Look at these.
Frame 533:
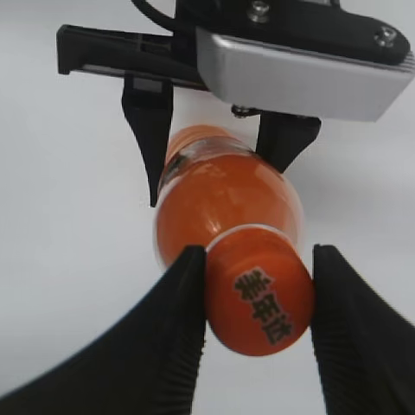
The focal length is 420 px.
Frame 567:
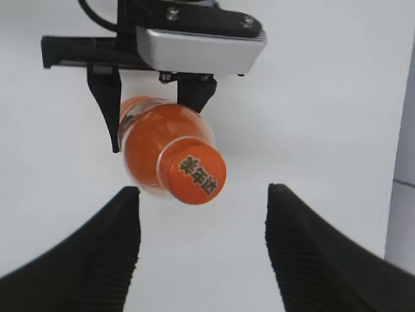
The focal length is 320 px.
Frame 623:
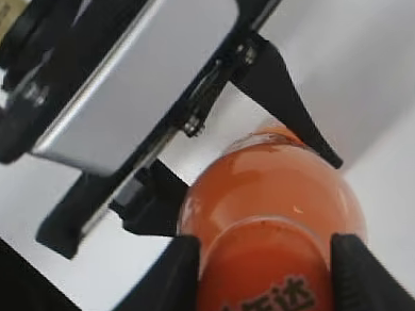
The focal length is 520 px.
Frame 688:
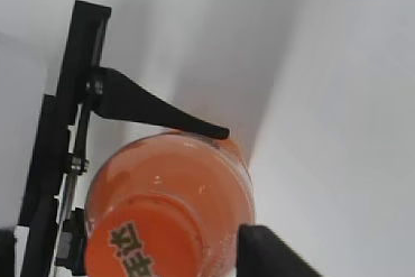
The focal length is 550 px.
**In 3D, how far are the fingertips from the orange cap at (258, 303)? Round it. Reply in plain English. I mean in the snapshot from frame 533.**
The straight-line distance between the gripper tips and the orange cap at (258, 303) is 1 cm.

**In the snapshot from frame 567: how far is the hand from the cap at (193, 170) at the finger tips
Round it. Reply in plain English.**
Distance from the claw tips to the cap at (193, 170) is estimated at 3 cm.

